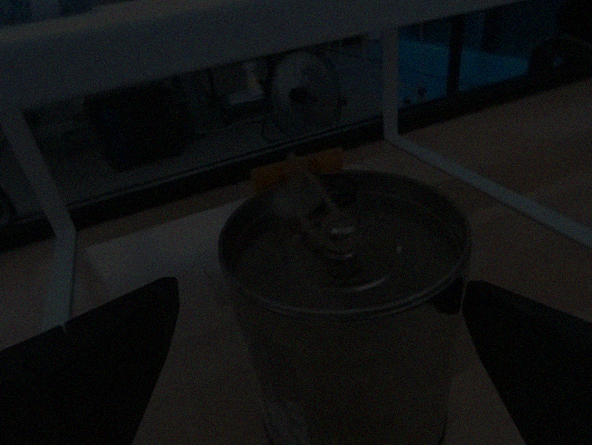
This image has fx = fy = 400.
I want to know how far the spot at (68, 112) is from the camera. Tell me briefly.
Looks like 2858 millimeters.
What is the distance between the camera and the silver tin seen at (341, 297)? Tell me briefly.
102 millimeters.
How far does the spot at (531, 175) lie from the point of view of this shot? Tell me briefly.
Depth: 326 millimeters.
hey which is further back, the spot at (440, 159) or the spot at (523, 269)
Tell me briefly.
The spot at (440, 159).
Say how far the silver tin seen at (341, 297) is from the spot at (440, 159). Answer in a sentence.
I'd say 291 millimeters.
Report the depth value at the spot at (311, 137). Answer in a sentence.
The camera is 397 millimeters from the spot at (311, 137).
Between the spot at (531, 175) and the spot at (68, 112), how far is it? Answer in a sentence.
They're about 3234 millimeters apart.
